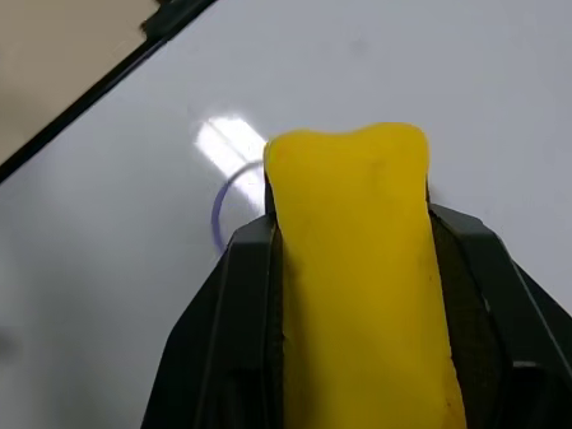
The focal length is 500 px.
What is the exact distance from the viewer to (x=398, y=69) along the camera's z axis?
134mm

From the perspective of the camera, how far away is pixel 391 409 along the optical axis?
77 millimetres

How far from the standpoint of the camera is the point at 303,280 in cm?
8.8

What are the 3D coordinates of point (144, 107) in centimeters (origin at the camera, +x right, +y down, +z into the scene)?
(-3.9, -3.0, 13.8)

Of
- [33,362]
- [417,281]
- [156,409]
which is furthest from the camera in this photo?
[33,362]

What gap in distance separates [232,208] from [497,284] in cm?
7.3

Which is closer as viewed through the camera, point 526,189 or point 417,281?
point 417,281

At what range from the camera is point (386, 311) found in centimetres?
8.4

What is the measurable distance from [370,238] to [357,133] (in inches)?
0.97

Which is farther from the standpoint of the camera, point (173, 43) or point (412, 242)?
point (173, 43)

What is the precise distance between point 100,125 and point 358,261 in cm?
8.6

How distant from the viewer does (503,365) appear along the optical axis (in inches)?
2.46

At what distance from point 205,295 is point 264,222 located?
0.074ft

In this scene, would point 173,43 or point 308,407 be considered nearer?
point 308,407

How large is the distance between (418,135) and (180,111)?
68mm

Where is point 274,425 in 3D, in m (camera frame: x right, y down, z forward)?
(-0.001, 0.028, 0.068)

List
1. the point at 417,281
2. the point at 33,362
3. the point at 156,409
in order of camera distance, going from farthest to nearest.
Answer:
1. the point at 33,362
2. the point at 417,281
3. the point at 156,409

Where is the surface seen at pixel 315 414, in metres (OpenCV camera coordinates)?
(0.005, 0.031, 0.081)

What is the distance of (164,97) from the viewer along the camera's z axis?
0.139 meters

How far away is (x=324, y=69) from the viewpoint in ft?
0.448

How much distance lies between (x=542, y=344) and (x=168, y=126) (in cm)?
10.5

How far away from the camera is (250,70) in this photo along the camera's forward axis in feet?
0.455

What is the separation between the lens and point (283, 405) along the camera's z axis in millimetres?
79
